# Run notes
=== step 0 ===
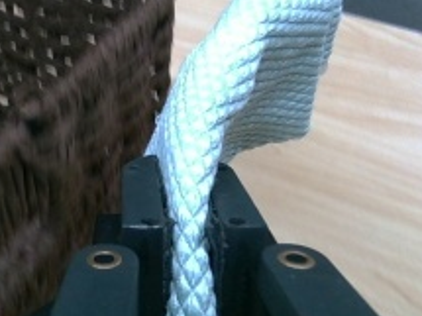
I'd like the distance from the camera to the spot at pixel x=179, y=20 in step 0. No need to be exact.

15 inches.

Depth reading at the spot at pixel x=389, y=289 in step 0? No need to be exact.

9 inches.

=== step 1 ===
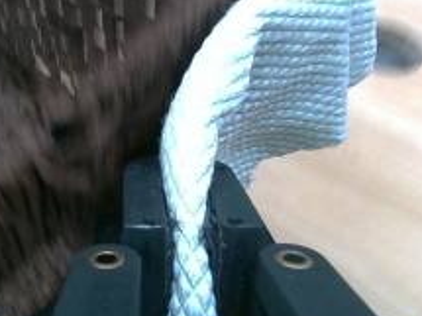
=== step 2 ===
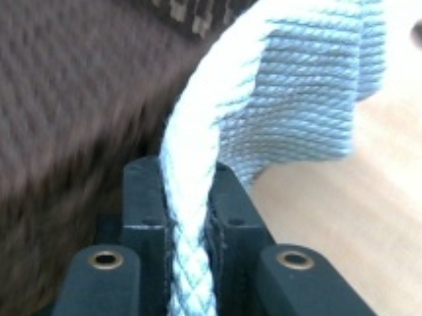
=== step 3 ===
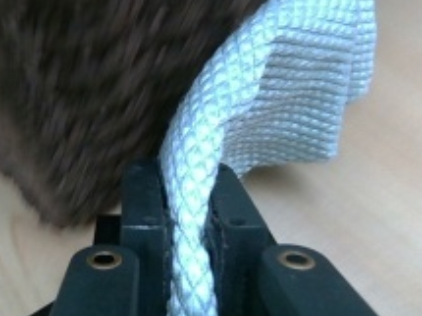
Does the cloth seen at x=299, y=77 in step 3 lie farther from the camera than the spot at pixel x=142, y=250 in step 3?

Yes.

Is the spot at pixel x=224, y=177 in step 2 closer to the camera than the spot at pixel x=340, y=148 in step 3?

Yes.

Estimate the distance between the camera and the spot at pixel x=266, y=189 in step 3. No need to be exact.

6 inches.

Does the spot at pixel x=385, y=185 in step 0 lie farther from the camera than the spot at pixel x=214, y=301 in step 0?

Yes.

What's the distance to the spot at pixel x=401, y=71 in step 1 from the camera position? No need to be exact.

11 inches.

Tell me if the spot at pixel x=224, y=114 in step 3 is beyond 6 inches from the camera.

No.

